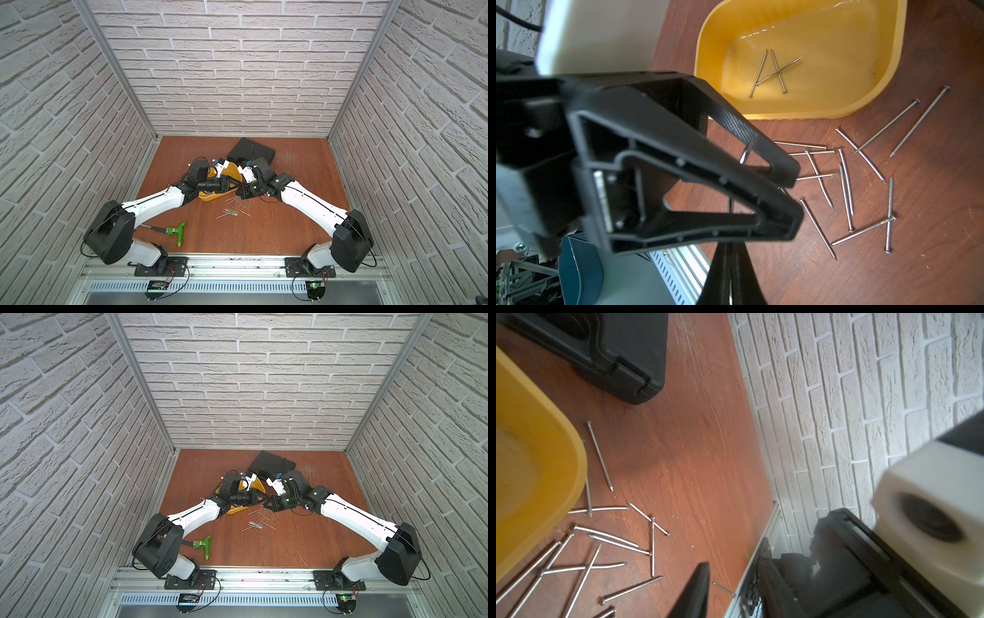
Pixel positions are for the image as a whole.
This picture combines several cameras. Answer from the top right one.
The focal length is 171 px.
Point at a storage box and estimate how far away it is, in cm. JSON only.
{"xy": [807, 114], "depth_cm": 17.0}
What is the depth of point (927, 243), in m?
0.164
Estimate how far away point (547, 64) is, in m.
0.066
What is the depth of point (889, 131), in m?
0.182
